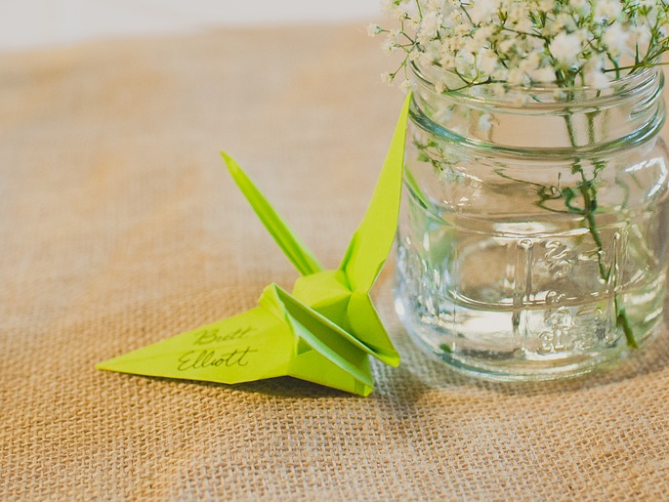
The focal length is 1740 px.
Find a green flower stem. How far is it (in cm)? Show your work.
Position in the image: (593, 230)
Edge pixels: (565, 114), (628, 345)
Size in pixels = sqrt((628 - 565)**2 + (345 - 114)**2) = 239 px
Actual size ~ 6.8 cm
Depth = focal length * actual size / size in pixels = 1740 * 6.8 / 239 = 49.5 cm
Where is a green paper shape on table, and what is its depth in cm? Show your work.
Position in the image: (301, 315)
Edge pixels: (131, 373), (400, 201)
Size in pixels = sqrt((400 - 131)**2 + (373 - 201)**2) = 319 px
Actual size ~ 9.4 cm
Depth = focal length * actual size / size in pixels = 1740 * 9.4 / 319 = 51.3 cm
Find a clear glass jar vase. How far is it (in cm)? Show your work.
Position in the image: (534, 225)
Edge pixels: (484, 375), (582, 87)
Size in pixels = sqrt((582 - 484)**2 + (375 - 87)**2) = 304 px
Actual size ~ 8.8 cm
Depth = focal length * actual size / size in pixels = 1740 * 8.8 / 304 = 50.4 cm
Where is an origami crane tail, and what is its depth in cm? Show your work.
Position in the image: (378, 215)
Edge pixels: (355, 290), (408, 95)
Size in pixels = sqrt((408 - 355)**2 + (290 - 95)**2) = 202 px
Actual size ~ 5.9 cm
Depth = focal length * actual size / size in pixels = 1740 * 5.9 / 202 = 50.8 cm
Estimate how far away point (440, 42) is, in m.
0.474
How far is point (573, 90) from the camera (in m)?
0.470
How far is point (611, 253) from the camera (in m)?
0.504
